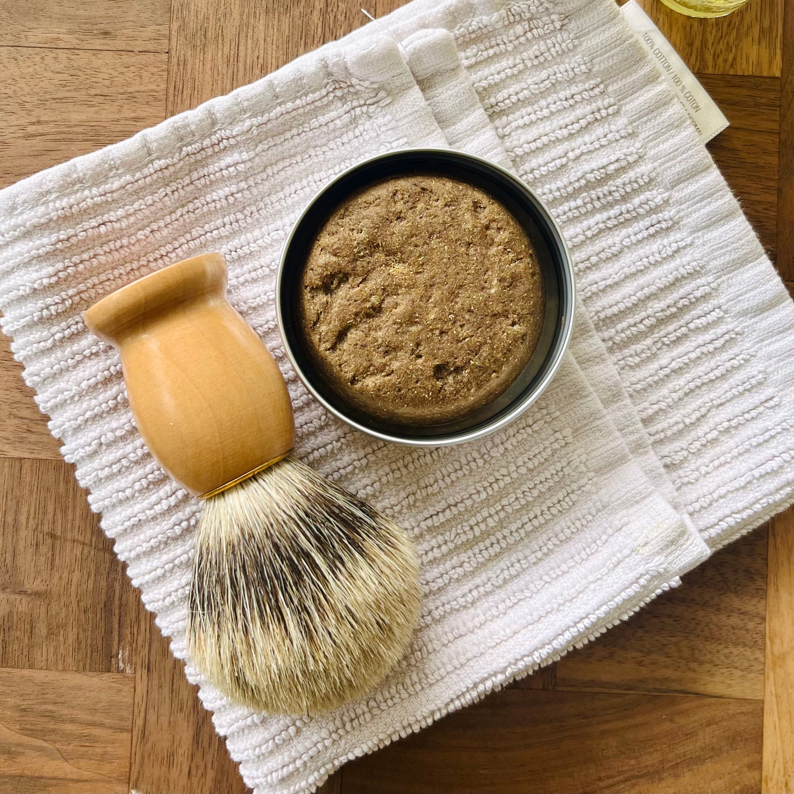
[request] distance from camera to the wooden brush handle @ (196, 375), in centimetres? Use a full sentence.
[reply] The wooden brush handle @ (196, 375) appears at a camera distance of 22.5 cm.
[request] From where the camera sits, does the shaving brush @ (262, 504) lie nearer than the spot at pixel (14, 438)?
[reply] Yes
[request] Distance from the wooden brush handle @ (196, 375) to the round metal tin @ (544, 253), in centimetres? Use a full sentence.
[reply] The segment joining the round metal tin @ (544, 253) and the wooden brush handle @ (196, 375) has a length of 8.7 cm.
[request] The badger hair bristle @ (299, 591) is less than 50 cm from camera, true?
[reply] Yes
